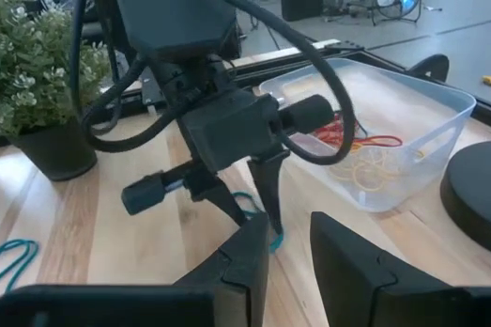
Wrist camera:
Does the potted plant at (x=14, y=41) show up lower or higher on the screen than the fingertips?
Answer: Higher.
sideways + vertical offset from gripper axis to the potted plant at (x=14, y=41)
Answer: 0.237 m left; 0.069 m up.
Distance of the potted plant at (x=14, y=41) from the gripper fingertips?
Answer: 0.320 m.
